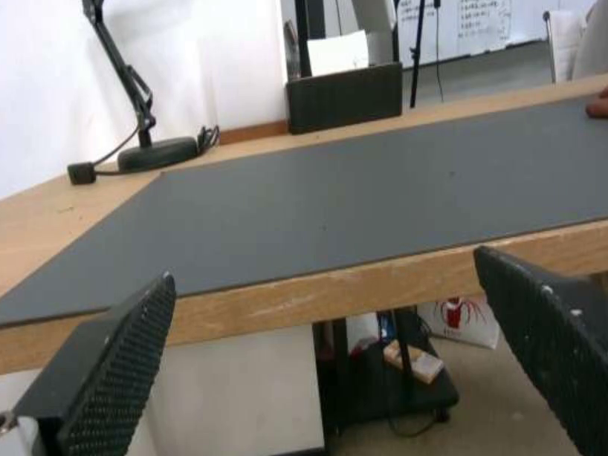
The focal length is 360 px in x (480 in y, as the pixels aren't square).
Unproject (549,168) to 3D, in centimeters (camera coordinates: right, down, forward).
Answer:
(19.9, -3.6, 30.0)

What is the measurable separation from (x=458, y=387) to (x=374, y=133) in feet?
2.973

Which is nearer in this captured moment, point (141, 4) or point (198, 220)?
point (198, 220)

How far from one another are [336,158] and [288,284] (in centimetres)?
30.4

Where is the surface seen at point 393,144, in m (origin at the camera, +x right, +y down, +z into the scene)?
(0.122, -0.085, 0.500)

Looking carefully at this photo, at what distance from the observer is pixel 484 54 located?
2.831m

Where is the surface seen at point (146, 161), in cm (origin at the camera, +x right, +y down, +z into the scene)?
(-27.6, -8.7, 62.8)

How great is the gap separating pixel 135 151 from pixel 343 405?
2.712 ft

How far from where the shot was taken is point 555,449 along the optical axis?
103.6 cm

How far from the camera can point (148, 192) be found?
45.6 cm

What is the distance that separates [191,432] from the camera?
3.476ft

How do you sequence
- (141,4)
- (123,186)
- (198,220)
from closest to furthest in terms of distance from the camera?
(198,220) → (123,186) → (141,4)

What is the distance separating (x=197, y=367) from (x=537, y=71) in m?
3.094

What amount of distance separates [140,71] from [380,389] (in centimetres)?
95.5

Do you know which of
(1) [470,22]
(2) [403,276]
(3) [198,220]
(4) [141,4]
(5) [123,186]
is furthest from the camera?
(1) [470,22]

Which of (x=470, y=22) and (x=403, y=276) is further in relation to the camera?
(x=470, y=22)

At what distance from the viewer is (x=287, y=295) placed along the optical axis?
19.5cm

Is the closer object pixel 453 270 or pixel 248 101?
pixel 453 270

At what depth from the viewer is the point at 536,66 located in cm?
288.5

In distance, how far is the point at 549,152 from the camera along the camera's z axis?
34.9cm

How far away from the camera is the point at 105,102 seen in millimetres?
843

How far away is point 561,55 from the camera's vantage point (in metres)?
1.847

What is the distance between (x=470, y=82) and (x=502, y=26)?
1.158 ft
